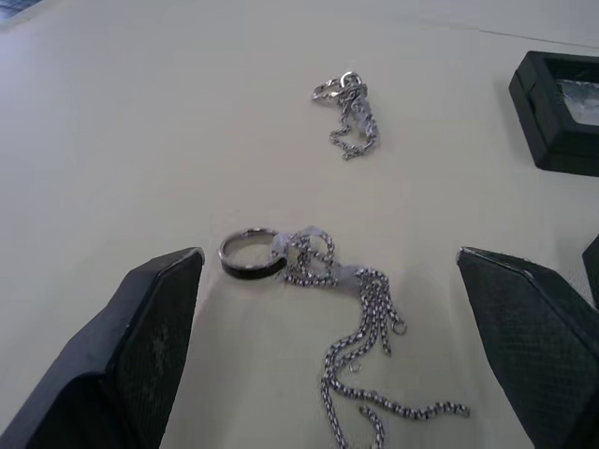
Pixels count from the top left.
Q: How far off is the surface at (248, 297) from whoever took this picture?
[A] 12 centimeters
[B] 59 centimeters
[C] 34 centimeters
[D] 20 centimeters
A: [A] 12 centimeters
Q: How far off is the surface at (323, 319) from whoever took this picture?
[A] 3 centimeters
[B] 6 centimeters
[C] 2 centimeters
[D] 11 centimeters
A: [D] 11 centimeters
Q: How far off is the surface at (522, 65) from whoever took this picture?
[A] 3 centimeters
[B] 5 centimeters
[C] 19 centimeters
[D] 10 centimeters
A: [C] 19 centimeters
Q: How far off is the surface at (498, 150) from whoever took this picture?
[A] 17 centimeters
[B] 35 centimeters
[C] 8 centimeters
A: [A] 17 centimeters
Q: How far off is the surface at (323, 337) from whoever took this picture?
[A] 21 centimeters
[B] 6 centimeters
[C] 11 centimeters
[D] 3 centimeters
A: [C] 11 centimeters
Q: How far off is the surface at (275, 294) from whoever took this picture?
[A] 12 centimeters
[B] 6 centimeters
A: [A] 12 centimeters
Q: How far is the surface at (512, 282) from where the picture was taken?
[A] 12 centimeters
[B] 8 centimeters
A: [B] 8 centimeters
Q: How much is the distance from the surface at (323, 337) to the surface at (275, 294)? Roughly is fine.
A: 2 centimeters
